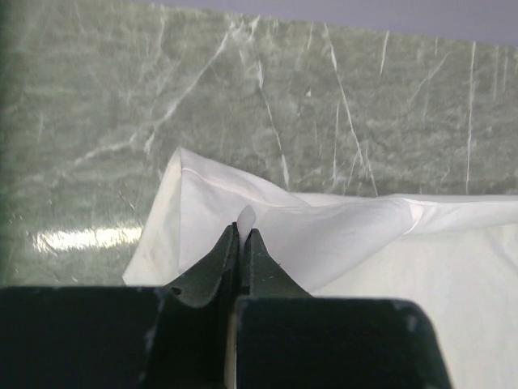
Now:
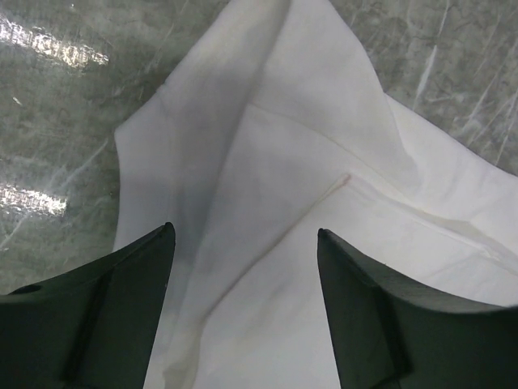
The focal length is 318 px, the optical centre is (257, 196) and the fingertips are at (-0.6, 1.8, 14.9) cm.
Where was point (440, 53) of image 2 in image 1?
[287, 156]
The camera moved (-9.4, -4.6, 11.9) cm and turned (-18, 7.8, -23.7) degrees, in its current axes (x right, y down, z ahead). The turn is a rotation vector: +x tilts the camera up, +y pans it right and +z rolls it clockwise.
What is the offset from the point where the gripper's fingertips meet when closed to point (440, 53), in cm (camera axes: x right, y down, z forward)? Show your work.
In image 1: (287, 156)
Lens distortion: small
Without the rotation = (287, 156) rotated by (18, -7.8, 23.7) degrees = (282, 58)
Parallax in x = 282 - 440 = -158 px
Pixels from centre = 282 - 257 = 25 px
Depth = (focal length * move right - pixels from centre * move ahead) / parallax = (318 * (-9.4) - 25 * 11.9) / (-158) = (-2989.2 - 297.5) / (-158) = -3286.7 / (-158) = 20.8 cm
Right of the camera ≈ 12.1 cm
Down from the camera ≈ -9.5 cm
From the fingertips = (right, down, depth) - fingertips = (12.1, -9.5, 20.8) - (-0.6, 1.8, 14.9) = (12.7, -11.3, 5.9) cm
Would the fingertips close on that exact spot? no
